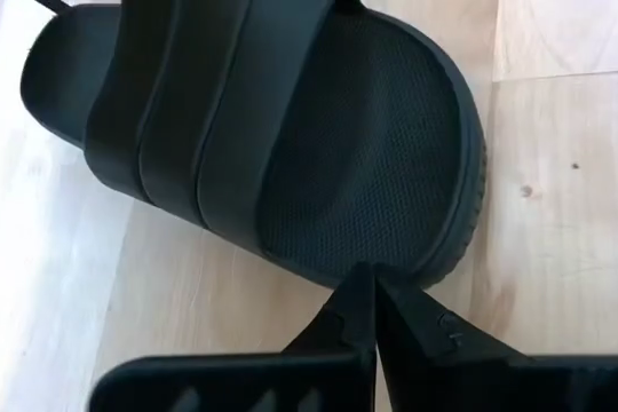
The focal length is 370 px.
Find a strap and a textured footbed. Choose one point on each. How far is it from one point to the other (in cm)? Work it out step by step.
Strap: pixel (283, 23), depth ≈ 12.5 cm
Textured footbed: pixel (356, 198), depth ≈ 13.0 cm
Gap in the image plane ≈ 6.4 cm
Depth gap = 13.0 - 12.5 = 0.5 cm
Distance = √(gap in the image plane² + depth gap²) = √(6.4² + 0.5²) = 6.4 cm
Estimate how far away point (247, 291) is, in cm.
17.2
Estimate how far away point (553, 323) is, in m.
0.120
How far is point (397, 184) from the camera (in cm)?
12.6
